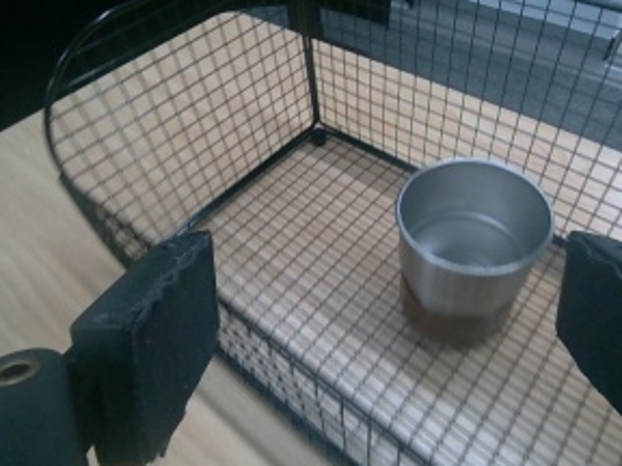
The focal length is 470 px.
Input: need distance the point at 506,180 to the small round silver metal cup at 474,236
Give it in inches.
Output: 1.7 inches
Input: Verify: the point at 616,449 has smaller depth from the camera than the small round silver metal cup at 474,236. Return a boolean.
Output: true
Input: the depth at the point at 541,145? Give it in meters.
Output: 0.383 meters
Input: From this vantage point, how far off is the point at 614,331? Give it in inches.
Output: 2.9 inches
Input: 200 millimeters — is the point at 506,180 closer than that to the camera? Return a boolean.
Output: false
